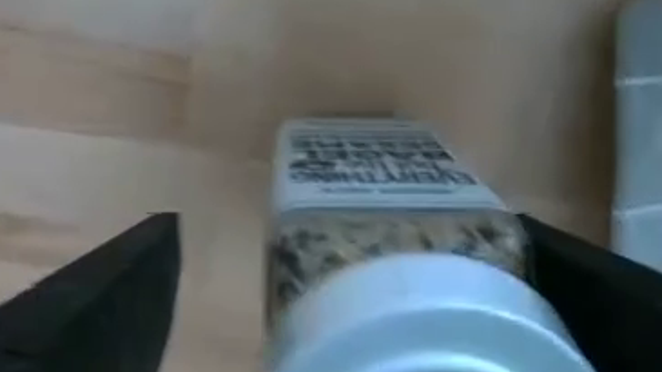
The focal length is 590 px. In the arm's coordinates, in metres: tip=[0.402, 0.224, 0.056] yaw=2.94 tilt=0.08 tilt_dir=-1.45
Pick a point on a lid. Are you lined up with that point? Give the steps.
Lid: at (432, 371)
Where the gripper would land: (346, 238)
Offset right in the picture ≈ 0.006 m
Offset up in the picture ≈ 0.006 m (measured in the arm's xy plane; from this camera angle, the point appears below the landing spot)
Picture right, in the arm's axes = (cos(yaw), sin(yaw)) = (cos(2.94), sin(2.94)) = (-0.980, 0.200)
Picture up, in the arm's axes = (-sin(yaw), cos(yaw)) = (-0.200, -0.980)
Move = offset right × picture right + offset up × picture up = 0.006 × (-0.980, 0.200) + 0.006 × (-0.200, -0.980) = (-0.007, -0.005) m
Target = tip + move = (0.402, 0.224) + (-0.007, -0.005) = (0.395, 0.219) m
Length of the move = √((-0.007)² + (-0.005)²) = 0.009 m
Lined up (within 0.02 m)? 0.009 < 0.02, so yes
